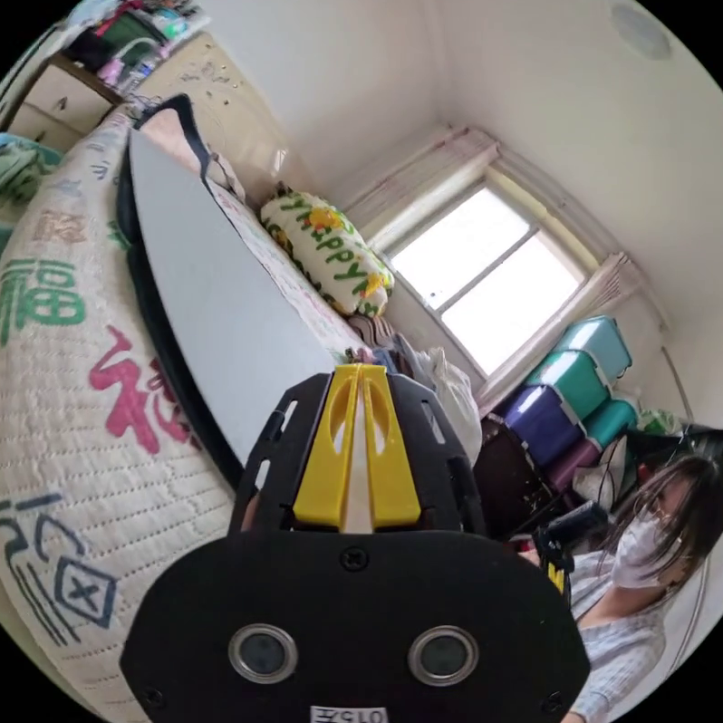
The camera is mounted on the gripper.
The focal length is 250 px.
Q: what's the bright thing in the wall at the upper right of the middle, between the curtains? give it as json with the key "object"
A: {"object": "window"}
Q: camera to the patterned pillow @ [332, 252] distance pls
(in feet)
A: 5
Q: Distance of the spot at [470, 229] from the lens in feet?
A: 7
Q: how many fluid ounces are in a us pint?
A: 16 fluid ounces
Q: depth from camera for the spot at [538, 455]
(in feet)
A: 4
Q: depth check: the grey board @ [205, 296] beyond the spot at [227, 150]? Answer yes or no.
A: no
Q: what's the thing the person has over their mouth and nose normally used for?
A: filtering the air they breathe
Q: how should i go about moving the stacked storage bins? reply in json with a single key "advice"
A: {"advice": "take them down one at a time from the top, holding each with both hands"}
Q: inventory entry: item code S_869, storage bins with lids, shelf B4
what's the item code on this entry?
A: S_869
